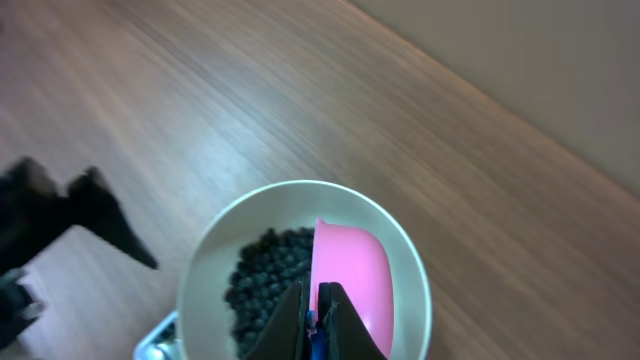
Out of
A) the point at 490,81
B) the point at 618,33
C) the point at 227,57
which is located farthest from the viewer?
the point at 227,57

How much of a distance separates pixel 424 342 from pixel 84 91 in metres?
0.482

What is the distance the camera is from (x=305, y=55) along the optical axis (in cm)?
43.7

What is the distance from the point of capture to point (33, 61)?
1.453 feet

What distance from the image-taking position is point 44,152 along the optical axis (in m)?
0.383

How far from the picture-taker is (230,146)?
381 mm

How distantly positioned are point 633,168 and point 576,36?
0.158 meters

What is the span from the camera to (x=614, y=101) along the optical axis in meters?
0.313

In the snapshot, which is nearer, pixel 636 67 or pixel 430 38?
pixel 636 67

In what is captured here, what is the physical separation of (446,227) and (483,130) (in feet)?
0.439

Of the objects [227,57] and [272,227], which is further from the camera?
[227,57]

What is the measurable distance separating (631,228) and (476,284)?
17.9 centimetres

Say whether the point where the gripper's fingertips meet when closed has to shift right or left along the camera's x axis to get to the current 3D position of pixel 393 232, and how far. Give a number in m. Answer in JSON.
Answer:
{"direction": "right", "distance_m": 0.056}

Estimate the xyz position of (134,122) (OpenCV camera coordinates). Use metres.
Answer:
(-0.225, -0.070, 0.398)

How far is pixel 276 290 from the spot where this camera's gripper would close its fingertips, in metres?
0.175

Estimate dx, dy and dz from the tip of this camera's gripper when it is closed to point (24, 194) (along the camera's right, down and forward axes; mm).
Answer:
(-143, -27, 62)

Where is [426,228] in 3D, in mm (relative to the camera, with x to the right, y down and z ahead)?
(114, 51, 336)

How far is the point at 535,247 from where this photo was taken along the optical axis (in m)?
0.326

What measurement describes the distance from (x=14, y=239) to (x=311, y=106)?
30.9cm

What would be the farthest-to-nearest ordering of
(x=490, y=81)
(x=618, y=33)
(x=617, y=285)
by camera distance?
1. (x=490, y=81)
2. (x=617, y=285)
3. (x=618, y=33)

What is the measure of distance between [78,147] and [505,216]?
49.2cm

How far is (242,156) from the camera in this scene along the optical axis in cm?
37.5

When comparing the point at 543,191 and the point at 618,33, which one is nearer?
the point at 618,33

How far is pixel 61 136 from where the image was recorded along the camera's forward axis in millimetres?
391

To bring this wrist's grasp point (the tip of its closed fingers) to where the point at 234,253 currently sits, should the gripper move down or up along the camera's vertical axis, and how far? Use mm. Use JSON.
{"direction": "down", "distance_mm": 27}

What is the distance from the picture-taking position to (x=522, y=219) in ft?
1.109

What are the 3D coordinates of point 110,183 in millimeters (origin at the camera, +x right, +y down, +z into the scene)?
(-233, 5, 364)
